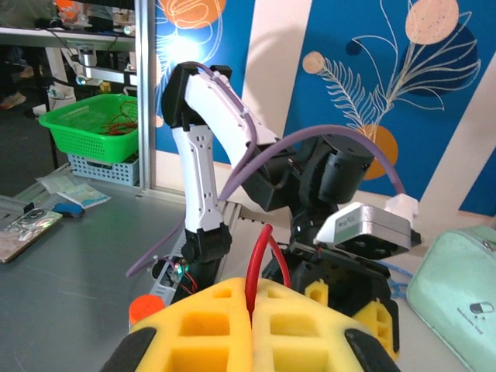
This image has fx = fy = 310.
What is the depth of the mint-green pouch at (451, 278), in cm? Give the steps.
Physical size ≈ 23.4 cm
Opposite edges: (451, 230), (451, 349)
Size in pixels = 349 - 230 = 119 px
Distance = focal length × physical size / size in pixels = 310 × 23.4 / 119 = 61.0 cm
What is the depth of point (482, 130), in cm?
73.2
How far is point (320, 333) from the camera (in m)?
0.07
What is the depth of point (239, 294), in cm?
8.0
